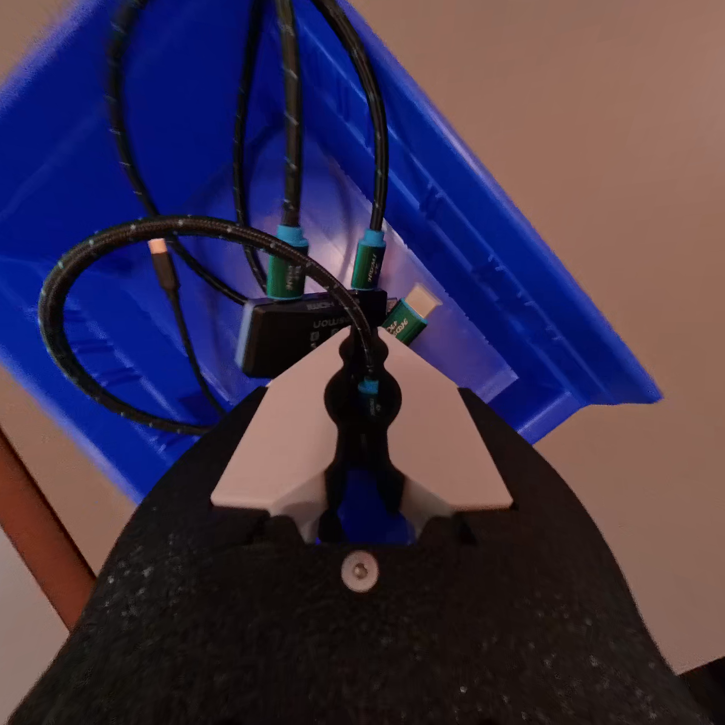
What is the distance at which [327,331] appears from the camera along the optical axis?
16.6 cm

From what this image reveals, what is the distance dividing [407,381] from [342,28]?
137 mm

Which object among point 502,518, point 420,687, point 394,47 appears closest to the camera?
point 420,687

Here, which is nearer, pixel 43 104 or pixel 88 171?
pixel 43 104

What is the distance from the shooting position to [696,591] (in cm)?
24.3

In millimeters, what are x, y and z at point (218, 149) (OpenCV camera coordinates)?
(-99, -146, 209)

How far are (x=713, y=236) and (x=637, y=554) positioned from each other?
246mm

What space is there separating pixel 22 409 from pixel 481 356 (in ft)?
1.22

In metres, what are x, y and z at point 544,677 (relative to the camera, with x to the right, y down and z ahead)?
(0.024, 0.041, 0.040)

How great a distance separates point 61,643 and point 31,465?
0.14 m

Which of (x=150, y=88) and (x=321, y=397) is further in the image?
(x=150, y=88)

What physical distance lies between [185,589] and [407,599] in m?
0.04

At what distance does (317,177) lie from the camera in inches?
8.79

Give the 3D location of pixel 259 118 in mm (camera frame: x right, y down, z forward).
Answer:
(-71, -170, 211)

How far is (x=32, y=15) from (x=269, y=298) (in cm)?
29.9

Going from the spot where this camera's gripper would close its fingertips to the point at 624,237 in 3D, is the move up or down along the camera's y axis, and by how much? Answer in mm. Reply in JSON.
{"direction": "up", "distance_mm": 76}

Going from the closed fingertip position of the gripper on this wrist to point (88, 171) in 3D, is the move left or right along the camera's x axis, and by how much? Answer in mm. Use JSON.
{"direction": "left", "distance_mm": 150}

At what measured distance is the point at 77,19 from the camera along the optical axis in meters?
0.12

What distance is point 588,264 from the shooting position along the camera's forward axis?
0.733ft

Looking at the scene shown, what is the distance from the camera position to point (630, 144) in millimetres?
214

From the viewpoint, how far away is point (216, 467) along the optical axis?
0.07 metres

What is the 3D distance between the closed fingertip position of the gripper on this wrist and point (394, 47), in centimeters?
21.6

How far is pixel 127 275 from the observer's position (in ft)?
0.77

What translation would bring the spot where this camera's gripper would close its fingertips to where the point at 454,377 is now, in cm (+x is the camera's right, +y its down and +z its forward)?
(7.0, 2.6, 8.1)

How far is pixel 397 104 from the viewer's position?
0.430 feet

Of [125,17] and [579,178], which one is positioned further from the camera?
[579,178]

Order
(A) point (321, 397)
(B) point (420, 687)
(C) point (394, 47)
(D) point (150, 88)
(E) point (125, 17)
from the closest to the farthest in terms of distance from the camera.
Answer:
(B) point (420, 687)
(A) point (321, 397)
(E) point (125, 17)
(D) point (150, 88)
(C) point (394, 47)
